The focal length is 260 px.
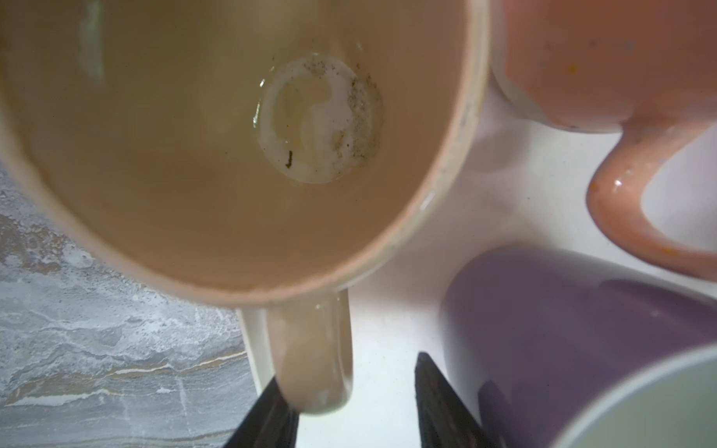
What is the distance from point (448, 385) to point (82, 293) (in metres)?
0.202

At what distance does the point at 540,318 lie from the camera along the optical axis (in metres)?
0.078

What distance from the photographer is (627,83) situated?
0.063m

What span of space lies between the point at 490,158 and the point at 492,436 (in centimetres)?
10.4

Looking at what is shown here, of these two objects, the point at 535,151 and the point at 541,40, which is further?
the point at 535,151

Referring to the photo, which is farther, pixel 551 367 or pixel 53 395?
pixel 53 395

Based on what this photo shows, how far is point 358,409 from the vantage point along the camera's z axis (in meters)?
0.156

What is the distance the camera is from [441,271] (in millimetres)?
139

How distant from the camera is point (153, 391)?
0.539ft

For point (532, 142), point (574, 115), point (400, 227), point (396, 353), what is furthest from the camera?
point (396, 353)

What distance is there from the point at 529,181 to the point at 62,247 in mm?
254

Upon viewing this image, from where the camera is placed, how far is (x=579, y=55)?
0.068 metres

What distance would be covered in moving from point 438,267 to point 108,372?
20.7cm

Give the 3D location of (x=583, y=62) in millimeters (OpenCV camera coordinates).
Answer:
(59, -40, 68)

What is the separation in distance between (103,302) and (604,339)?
0.226m

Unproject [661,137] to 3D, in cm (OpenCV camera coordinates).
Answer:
(8.5, -2.3, 7.3)

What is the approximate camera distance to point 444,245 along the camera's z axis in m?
0.136

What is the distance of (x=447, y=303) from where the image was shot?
5.29 inches

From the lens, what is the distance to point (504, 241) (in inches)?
5.28

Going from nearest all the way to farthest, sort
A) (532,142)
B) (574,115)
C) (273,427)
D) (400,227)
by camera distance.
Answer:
(400,227) < (273,427) < (574,115) < (532,142)

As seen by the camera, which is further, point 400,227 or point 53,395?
point 53,395

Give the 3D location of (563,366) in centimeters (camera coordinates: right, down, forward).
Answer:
(4.8, 3.1, 6.2)
